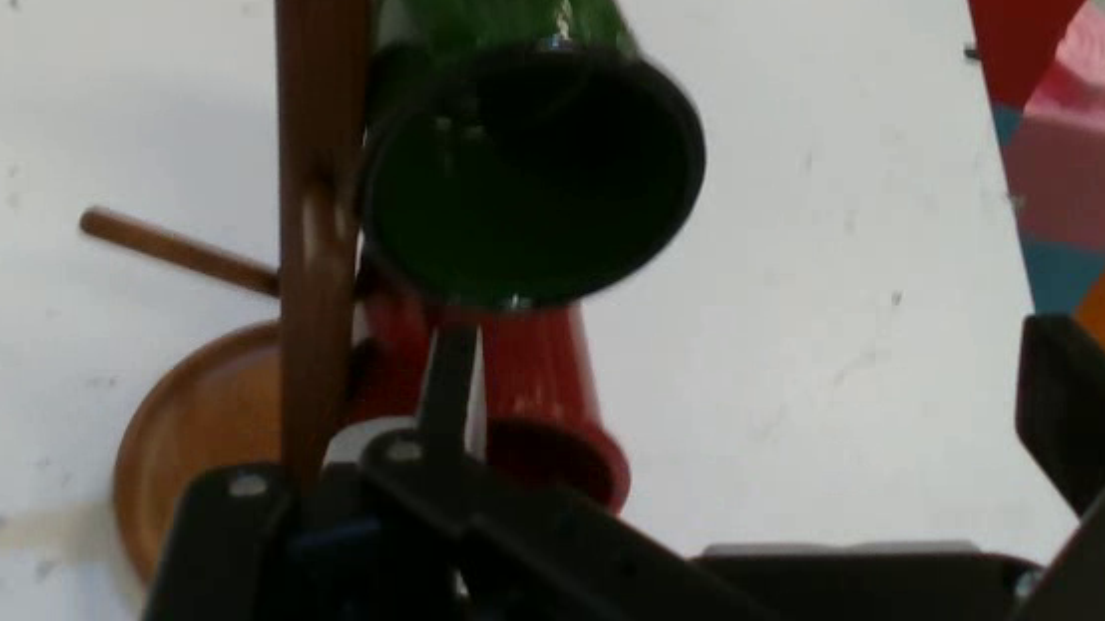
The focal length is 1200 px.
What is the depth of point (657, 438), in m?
0.53
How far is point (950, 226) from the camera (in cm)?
63.8
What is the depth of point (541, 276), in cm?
33.7
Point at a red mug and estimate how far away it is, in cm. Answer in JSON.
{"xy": [535, 456], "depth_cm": 46.1}
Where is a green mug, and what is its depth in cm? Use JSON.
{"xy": [535, 156], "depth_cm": 37.1}
